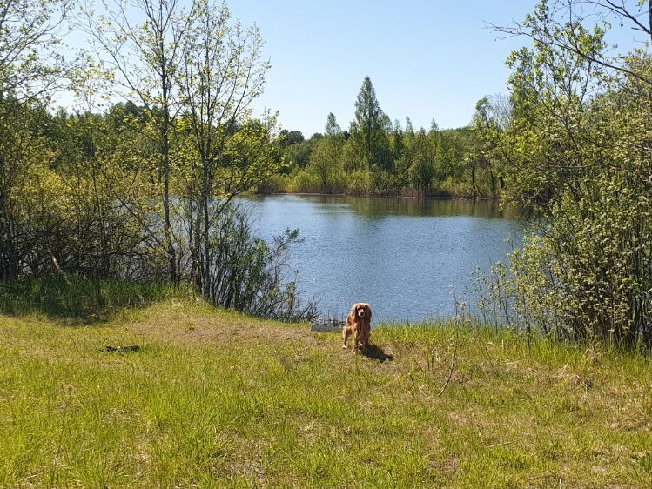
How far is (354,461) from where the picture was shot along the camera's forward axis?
4552 mm

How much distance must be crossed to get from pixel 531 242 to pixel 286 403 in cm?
539

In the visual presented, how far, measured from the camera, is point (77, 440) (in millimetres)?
4829

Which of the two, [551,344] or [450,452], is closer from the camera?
[450,452]

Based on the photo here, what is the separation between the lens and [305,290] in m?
17.7

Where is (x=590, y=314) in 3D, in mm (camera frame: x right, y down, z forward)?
(3970, 1055, 8704)

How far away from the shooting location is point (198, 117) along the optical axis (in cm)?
1436

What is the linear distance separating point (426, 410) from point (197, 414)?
6.77ft

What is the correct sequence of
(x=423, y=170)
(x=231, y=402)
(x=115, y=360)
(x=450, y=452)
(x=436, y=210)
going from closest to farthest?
(x=450, y=452), (x=231, y=402), (x=115, y=360), (x=436, y=210), (x=423, y=170)

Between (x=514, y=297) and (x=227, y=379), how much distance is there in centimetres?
573

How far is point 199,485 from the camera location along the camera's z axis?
13.9 feet

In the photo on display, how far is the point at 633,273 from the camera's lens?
8.05 meters

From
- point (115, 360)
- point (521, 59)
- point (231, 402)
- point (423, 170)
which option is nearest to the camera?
point (231, 402)

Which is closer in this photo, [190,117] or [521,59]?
[521,59]

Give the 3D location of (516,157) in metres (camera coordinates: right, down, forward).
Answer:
(3.23, -1.48, 9.97)

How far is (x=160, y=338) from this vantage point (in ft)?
31.6

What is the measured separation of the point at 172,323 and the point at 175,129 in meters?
5.33

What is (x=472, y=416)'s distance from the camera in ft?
18.2

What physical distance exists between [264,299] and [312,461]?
34.4 feet

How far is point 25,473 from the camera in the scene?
4310 millimetres

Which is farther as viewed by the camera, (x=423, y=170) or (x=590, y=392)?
(x=423, y=170)

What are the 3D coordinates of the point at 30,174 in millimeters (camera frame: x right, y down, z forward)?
(-6453, -1547, 14358)

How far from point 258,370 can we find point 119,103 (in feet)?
32.3
